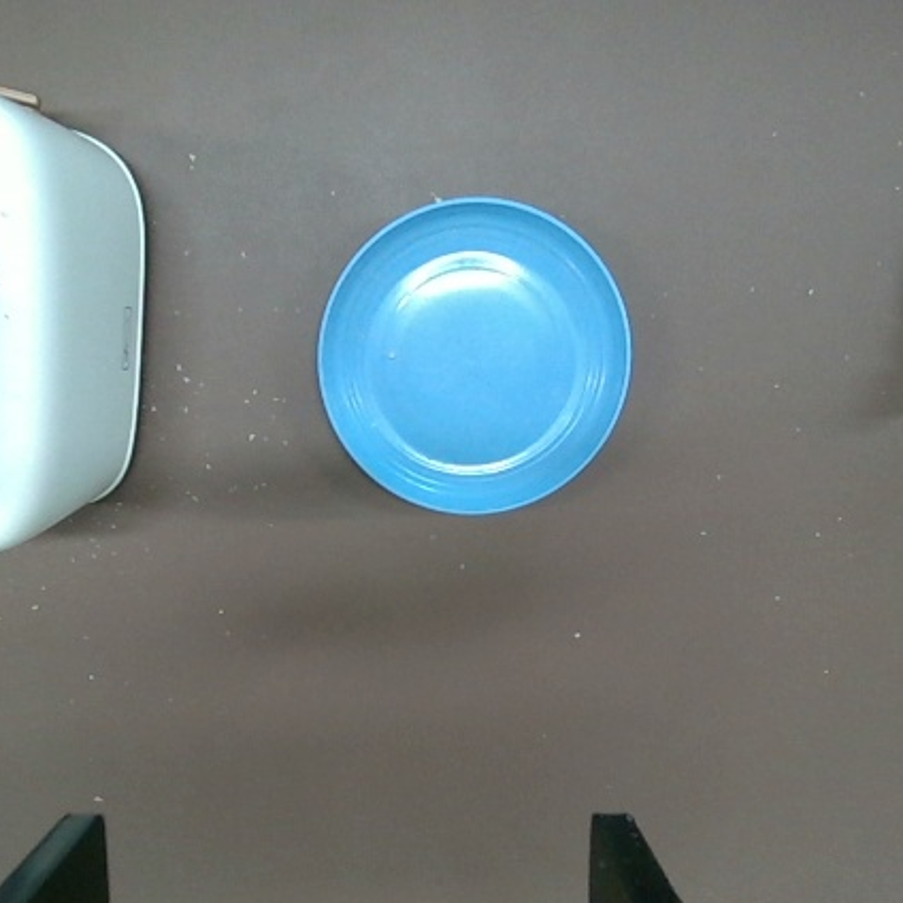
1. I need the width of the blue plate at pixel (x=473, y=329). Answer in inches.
7.8 inches
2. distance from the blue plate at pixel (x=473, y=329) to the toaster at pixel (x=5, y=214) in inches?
11.1 inches
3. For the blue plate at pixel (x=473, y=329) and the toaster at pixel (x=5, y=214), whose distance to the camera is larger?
the blue plate
